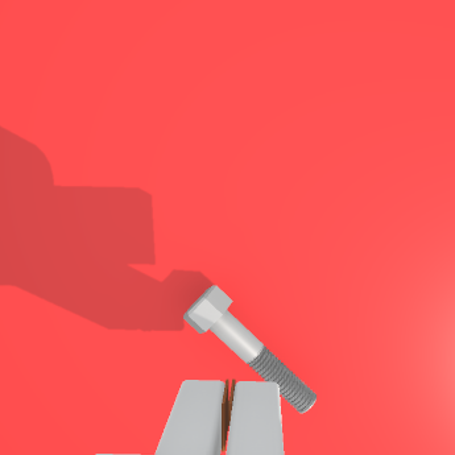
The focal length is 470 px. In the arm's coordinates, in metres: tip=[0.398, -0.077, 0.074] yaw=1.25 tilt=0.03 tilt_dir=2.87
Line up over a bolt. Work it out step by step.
Bolt: at (247, 346)
Where the gripper would land: (237, 358)
Gap right in the image ~ 0.004 m
Gap up in the image ~ 0.009 m
Image right, in the arm's axes = (cos(yaw), sin(yaw)) = (cos(1.25), sin(1.25)) = (0.315, 0.949)
Image up, in the arm's axes = (-sin(yaw), cos(yaw)) = (-0.949, 0.315)
Move = gap right * image right + gap up * image up = 0.004 * (0.315, 0.949) + 0.009 * (-0.949, 0.315) = (-0.007, 0.007) m
New position = tip + move = (0.398, -0.077) + (-0.007, 0.007) = (0.391, -0.070) m
Length of the move = sqrt((-0.007)**2 + 0.007**2) = 0.010 m
Lined up before the move (within 0.02 m)? 0.010 < 0.02, so yes
